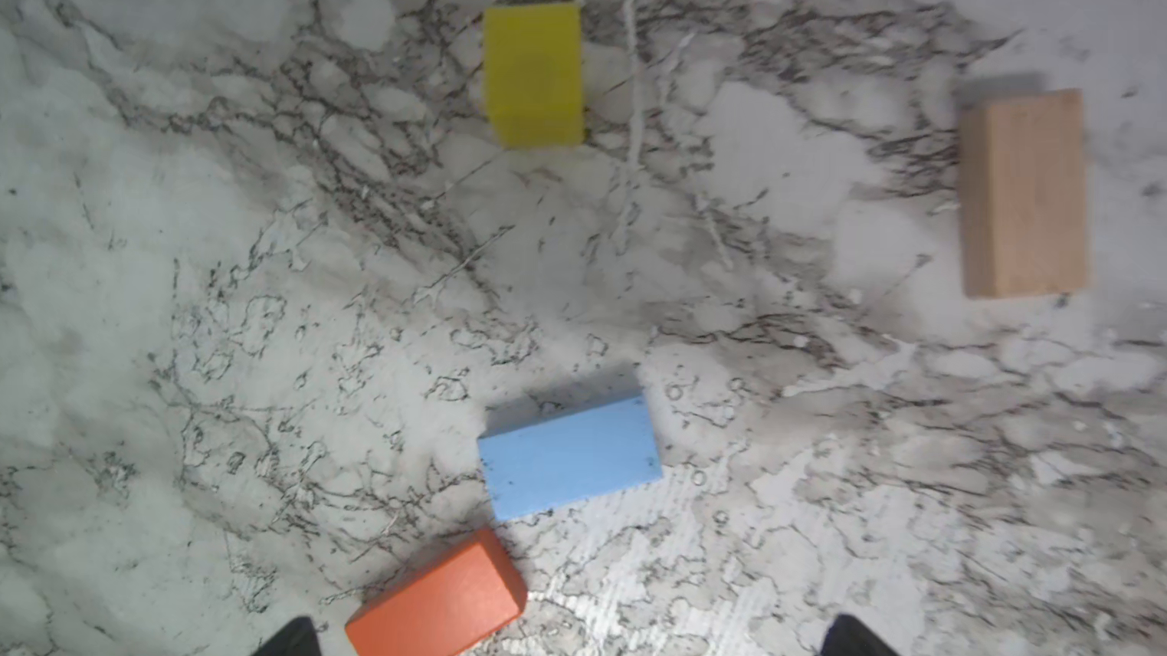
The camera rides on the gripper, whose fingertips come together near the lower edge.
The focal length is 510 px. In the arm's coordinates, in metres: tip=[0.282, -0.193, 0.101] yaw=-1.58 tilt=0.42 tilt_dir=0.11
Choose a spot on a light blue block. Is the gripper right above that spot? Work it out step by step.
Light blue block: pixel (587, 452)
Going straight down, the gripper lands at: (571, 499)
Offset right in the picture ≈ 0.005 m
Offset up in the picture ≈ 0.015 m
Picture right, in the arm's axes = (cos(yaw), sin(yaw)) = (cos(-1.58), sin(-1.58)) = (-0.009, -1.000)
Picture up, in the arm's axes = (-sin(yaw), cos(yaw)) = (1.000, -0.009)
Move = offset right * picture right + offset up * picture up = 0.005 * (-0.009, -1.000) + 0.015 * (1.000, -0.009) = (0.015, -0.005) m
New position = tip + move = (0.282, -0.193) + (0.015, -0.005) = (0.297, -0.198) m
Distance to move = sqrt(0.015^2 + (-0.005)^2) = 0.016 m
Lined up (within 0.02 m)? 0.016 < 0.02, so yes
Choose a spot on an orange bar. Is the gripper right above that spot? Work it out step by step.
Orange bar: pixel (434, 615)
Going straight down, the gripper lands at: (571, 499)
Offset right in the picture ≈ -0.050 m
Offset up in the picture ≈ -0.040 m
Picture right, in the arm's axes = (cos(yaw), sin(yaw)) = (cos(-1.58), sin(-1.58)) = (-0.009, -1.000)
Picture up, in the arm's axes = (-sin(yaw), cos(yaw)) = (1.000, -0.009)
Move = offset right * picture right + offset up * picture up = -0.050 * (-0.009, -1.000) + (-0.040) * (1.000, -0.009) = (-0.040, 0.050) m
New position = tip + move = (0.282, -0.193) + (-0.040, 0.050) = (0.242, -0.143) m
Distance to move = sqrt((-0.040)^2 + 0.050^2) = 0.064 m
Lined up (within 0.02 m)? 0.064 >= 0.02, so no
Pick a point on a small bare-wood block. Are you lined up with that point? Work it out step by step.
Small bare-wood block: pixel (1021, 155)
Going straight down, the gripper lands at: (571, 499)
Offset right in the picture ≈ 0.142 m
Offset up in the picture ≈ 0.106 m
Picture right, in the arm's axes = (cos(yaw), sin(yaw)) = (cos(-1.58), sin(-1.58)) = (-0.009, -1.000)
Picture up, in the arm's axes = (-sin(yaw), cos(yaw)) = (1.000, -0.009)
Move = offset right * picture right + offset up * picture up = 0.142 * (-0.009, -1.000) + 0.106 * (1.000, -0.009) = (0.105, -0.143) m
New position = tip + move = (0.282, -0.193) + (0.105, -0.143) = (0.387, -0.336) m
Distance to move = sqrt(0.105^2 + (-0.143)^2) = 0.177 m
Lined up (within 0.02 m)? 0.177 >= 0.02, so no
